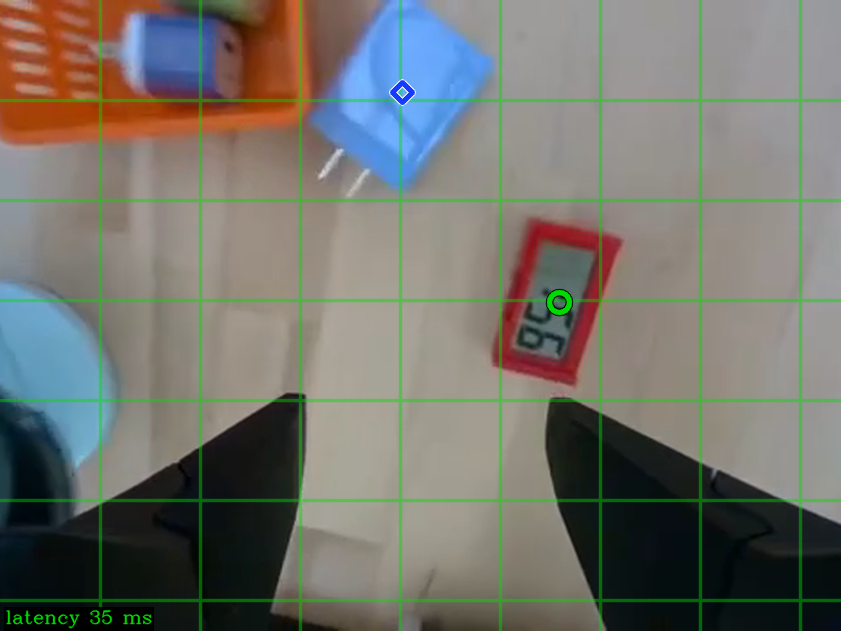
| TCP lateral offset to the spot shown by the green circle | 2.5 inches to the right |
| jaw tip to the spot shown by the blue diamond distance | 5.3 inches |
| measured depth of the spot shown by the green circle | 8.9 inches |
